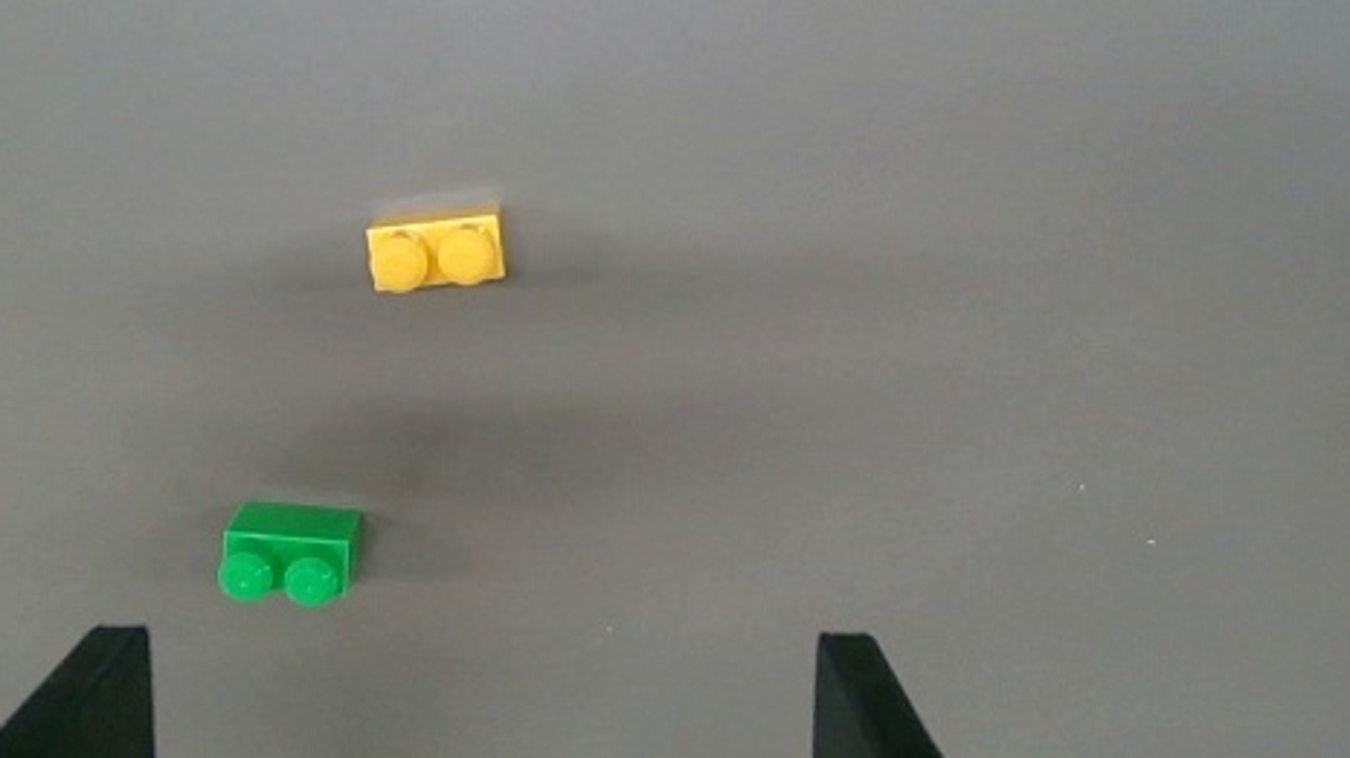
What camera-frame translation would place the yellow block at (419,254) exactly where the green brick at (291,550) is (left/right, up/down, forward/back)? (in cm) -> 7 cm left, then 15 cm down, then 3 cm forward
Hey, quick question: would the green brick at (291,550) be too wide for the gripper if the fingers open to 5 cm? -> yes
